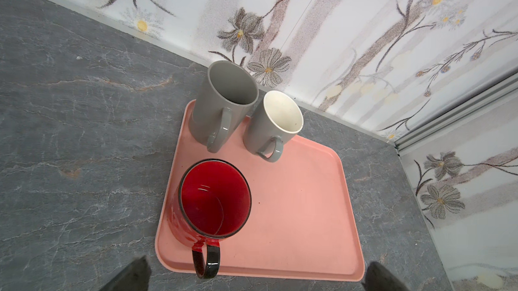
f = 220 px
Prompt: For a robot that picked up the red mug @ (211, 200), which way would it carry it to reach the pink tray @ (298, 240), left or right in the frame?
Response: right

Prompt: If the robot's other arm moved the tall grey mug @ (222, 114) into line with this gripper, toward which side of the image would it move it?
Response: right

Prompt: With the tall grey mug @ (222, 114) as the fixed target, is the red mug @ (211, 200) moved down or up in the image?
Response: up

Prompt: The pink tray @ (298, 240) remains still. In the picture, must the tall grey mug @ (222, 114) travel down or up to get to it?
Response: down

